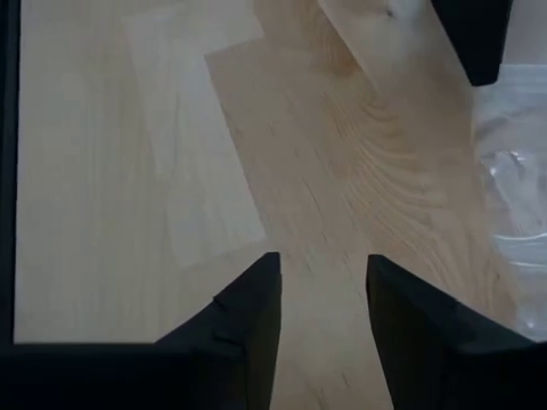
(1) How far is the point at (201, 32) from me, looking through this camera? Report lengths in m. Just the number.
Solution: 0.251
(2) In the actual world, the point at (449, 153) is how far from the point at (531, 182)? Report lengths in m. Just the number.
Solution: 0.040
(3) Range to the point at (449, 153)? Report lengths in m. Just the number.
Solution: 0.186
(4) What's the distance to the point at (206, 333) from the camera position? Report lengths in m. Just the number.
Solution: 0.062
